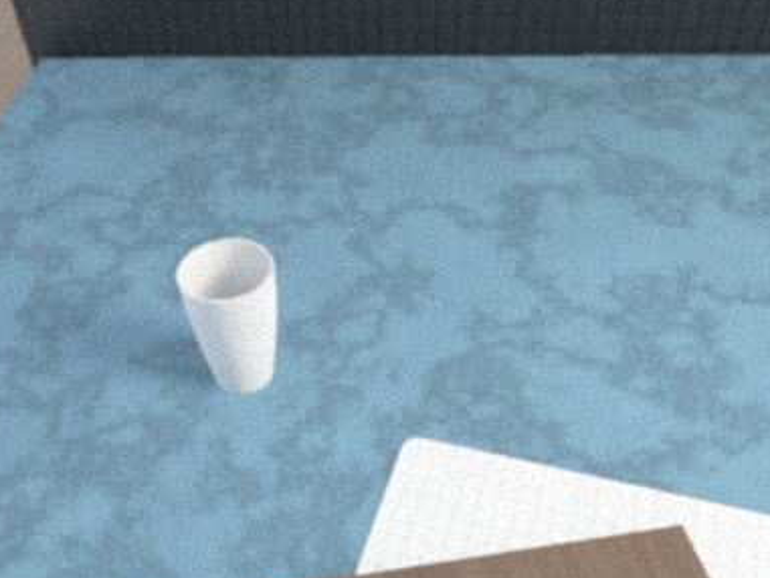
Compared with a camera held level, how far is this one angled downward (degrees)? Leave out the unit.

41

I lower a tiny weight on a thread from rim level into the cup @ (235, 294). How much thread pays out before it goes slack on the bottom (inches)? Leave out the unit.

2.9

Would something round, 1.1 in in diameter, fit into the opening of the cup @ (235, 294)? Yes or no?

yes

